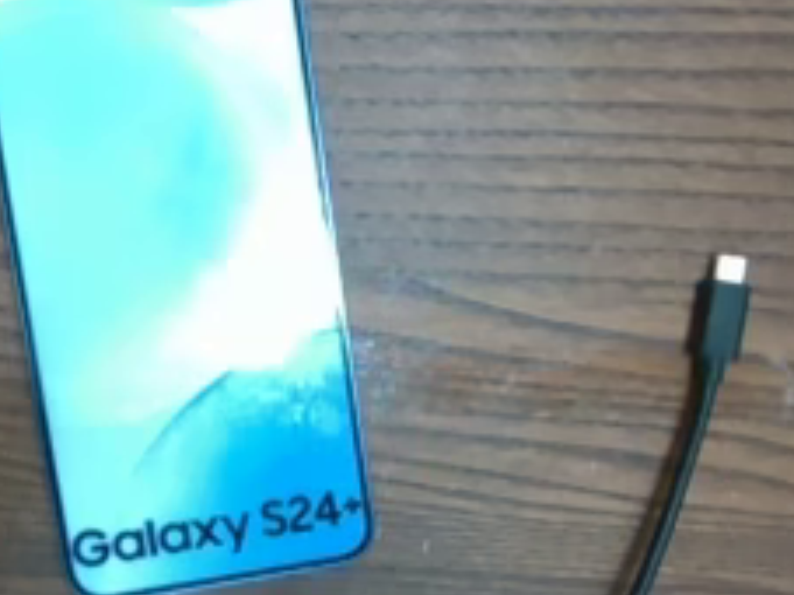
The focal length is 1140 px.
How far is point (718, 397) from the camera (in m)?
0.30
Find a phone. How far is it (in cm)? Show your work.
Location: (173, 253)
Edge pixels: (17, 272), (331, 221)
Size in the image = sqrt((331 - 17)**2 + (272 - 221)**2) = 318 px
True size ~ 7.4 cm
Distance = focal length * true size / size in the image = 1140 * 7.4 / 318 = 26.5 cm
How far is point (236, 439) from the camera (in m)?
0.27
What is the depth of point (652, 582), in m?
0.30
